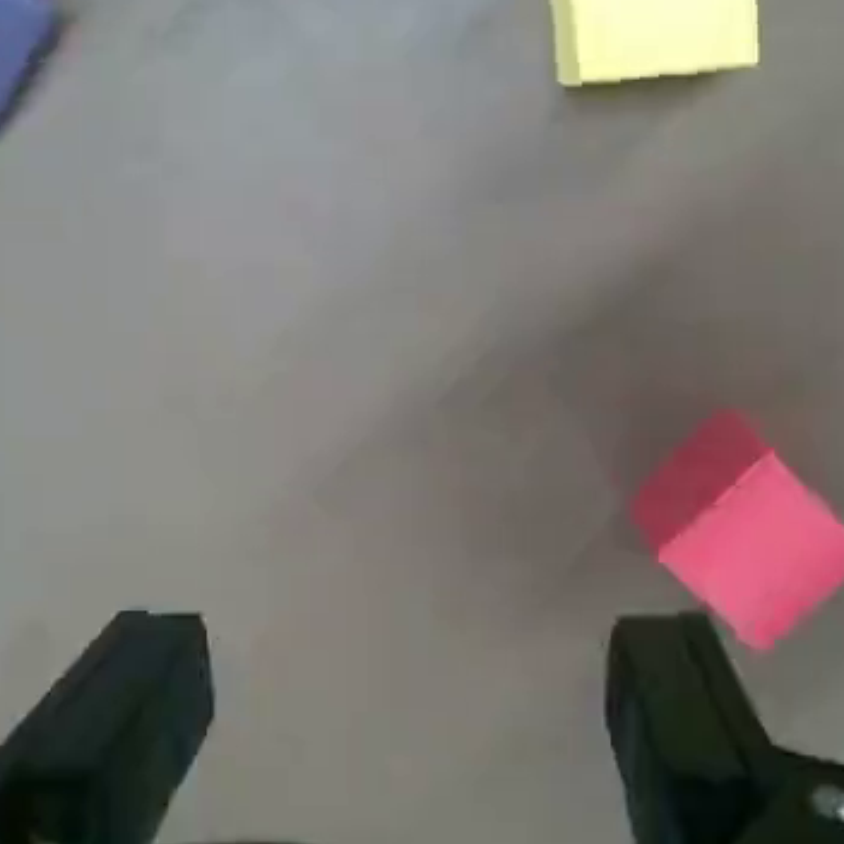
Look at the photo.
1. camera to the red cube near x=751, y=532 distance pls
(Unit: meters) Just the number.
0.35
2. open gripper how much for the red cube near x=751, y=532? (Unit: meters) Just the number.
0.08
